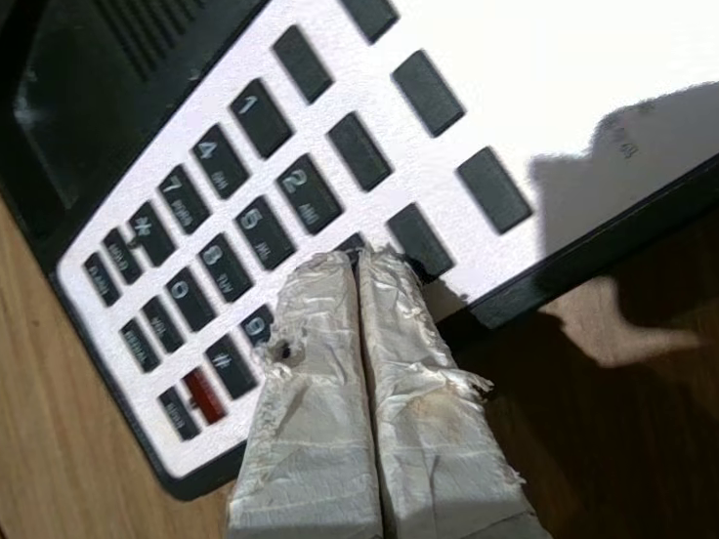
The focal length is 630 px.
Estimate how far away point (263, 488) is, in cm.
7.7
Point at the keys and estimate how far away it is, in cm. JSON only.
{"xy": [254, 234], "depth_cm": 14.2}
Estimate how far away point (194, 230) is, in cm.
15.3
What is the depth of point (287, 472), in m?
0.078
